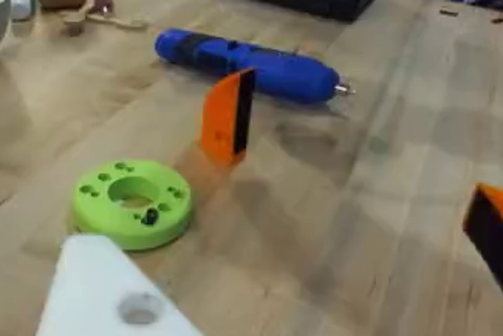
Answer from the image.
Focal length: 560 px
<question>What's the distance from my viewpoint to the wedge at (228, 116)?</question>
<answer>~0.472 meters.</answer>
<question>Planning a pinch grasp on the wedge at (228, 116): how wide is it?</question>
<answer>~0.041 meters.</answer>
